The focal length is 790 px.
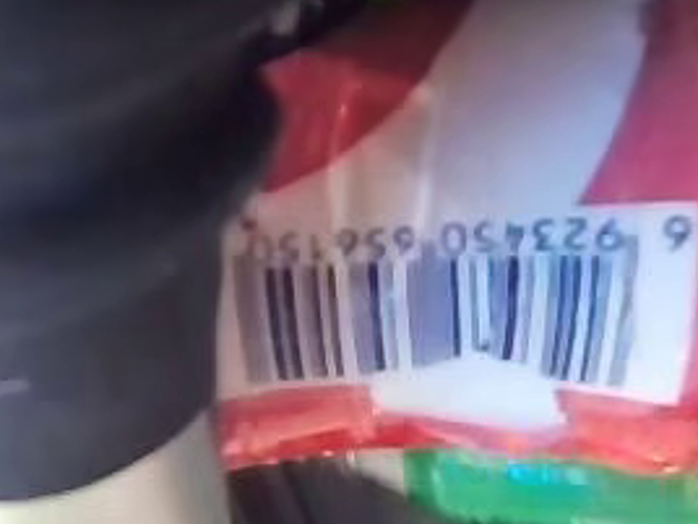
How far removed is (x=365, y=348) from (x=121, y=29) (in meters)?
0.05

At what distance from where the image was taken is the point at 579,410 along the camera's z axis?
8.8cm

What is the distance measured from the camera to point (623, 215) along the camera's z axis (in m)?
0.08

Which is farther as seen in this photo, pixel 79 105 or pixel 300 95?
pixel 300 95

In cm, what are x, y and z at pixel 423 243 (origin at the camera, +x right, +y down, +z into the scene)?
(0.8, -0.2, 8.8)

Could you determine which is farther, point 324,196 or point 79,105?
point 324,196

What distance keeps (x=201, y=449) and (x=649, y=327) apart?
0.158 feet

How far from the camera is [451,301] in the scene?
0.09 metres

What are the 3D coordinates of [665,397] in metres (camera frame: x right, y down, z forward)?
(0.033, 0.014, 0.085)

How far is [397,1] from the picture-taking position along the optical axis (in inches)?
3.70

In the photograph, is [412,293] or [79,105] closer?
[79,105]

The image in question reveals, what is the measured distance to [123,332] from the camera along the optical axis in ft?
0.22

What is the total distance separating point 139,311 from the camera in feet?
0.22

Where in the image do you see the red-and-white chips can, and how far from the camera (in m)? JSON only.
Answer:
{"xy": [636, 95], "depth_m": 0.084}

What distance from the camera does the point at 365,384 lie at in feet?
0.31

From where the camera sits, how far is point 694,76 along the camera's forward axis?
0.273 feet

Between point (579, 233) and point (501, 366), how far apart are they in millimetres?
17
